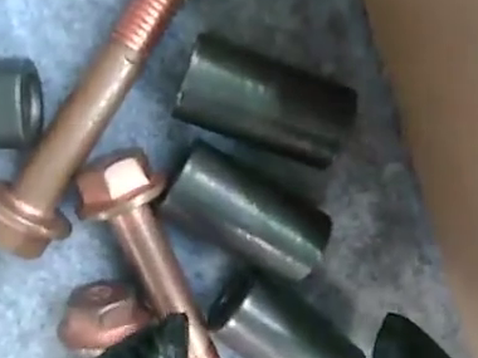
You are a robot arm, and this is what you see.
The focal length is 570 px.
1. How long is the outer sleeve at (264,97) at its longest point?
~3.6 centimeters
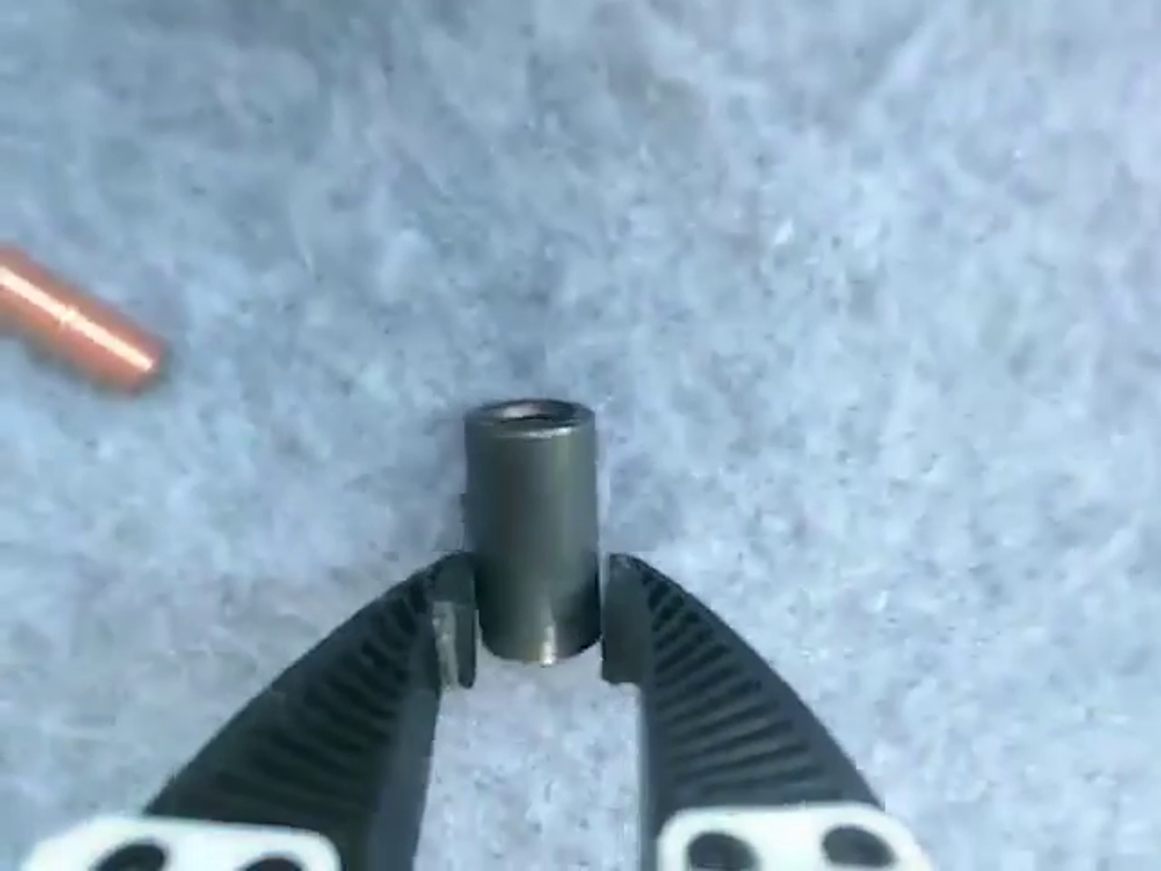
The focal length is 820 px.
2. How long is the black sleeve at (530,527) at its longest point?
~3.7 centimeters
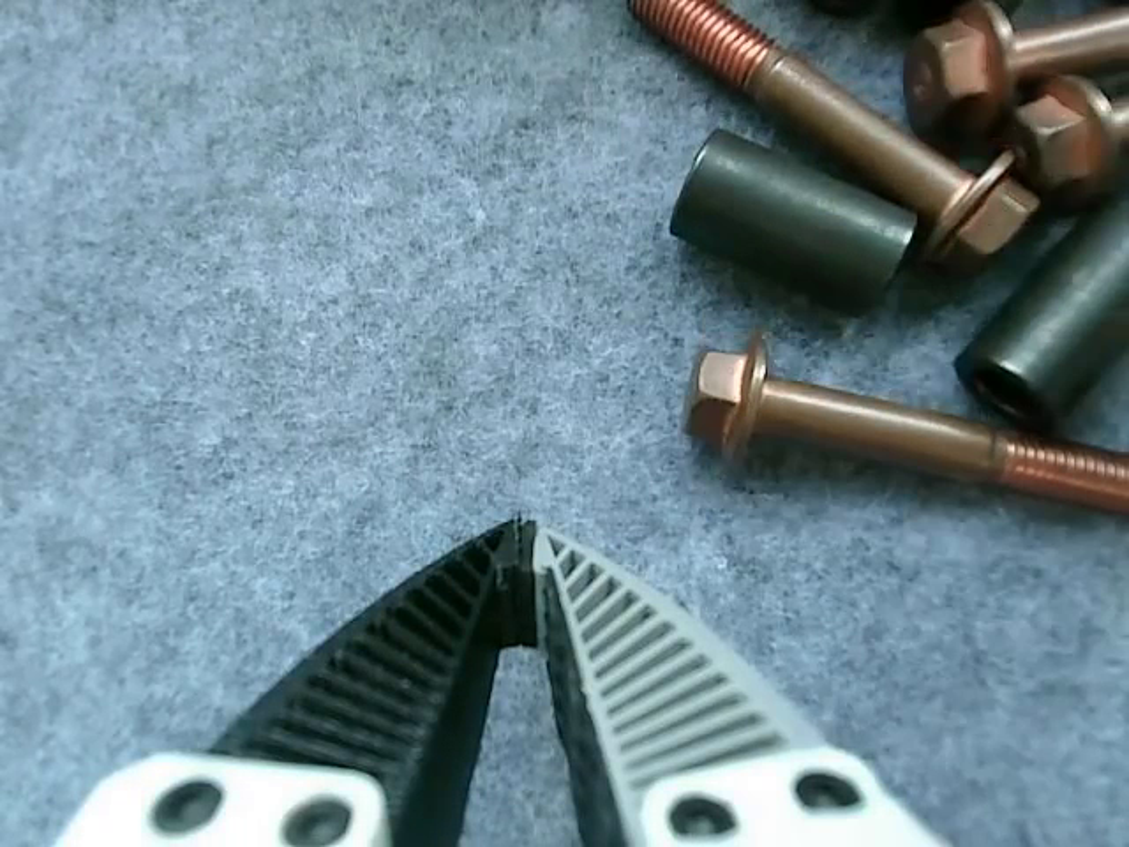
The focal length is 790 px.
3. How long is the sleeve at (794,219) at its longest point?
~4.5 centimeters
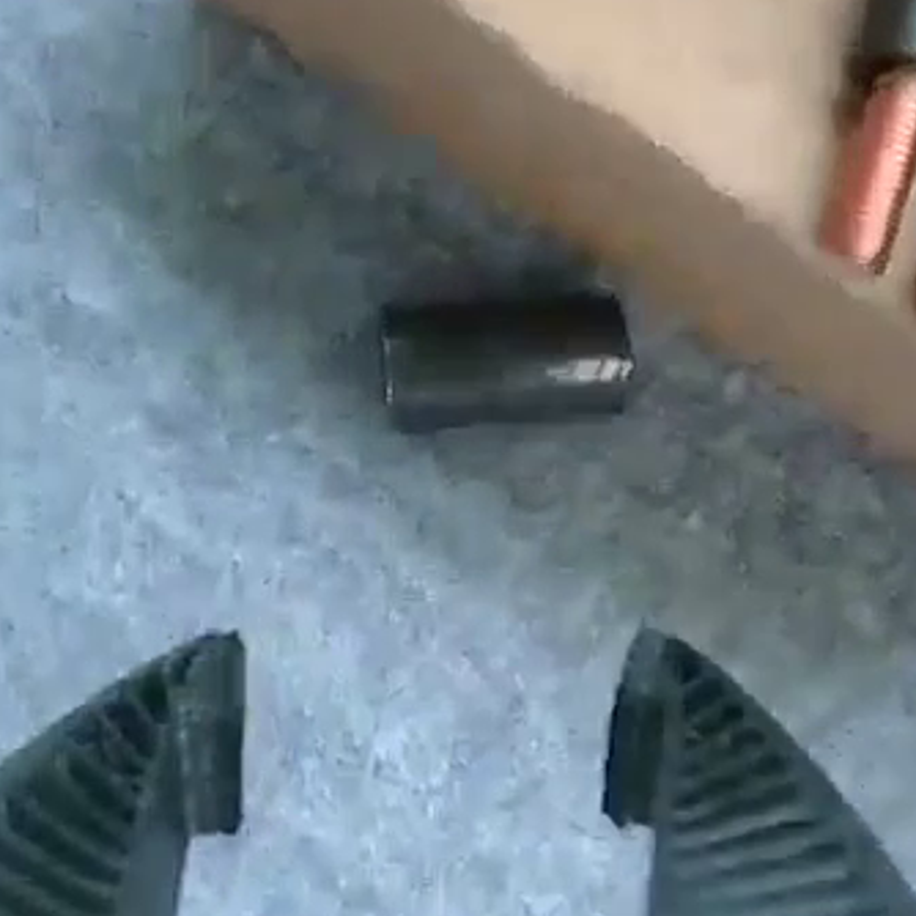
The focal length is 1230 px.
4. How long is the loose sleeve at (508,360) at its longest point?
~3.7 centimeters
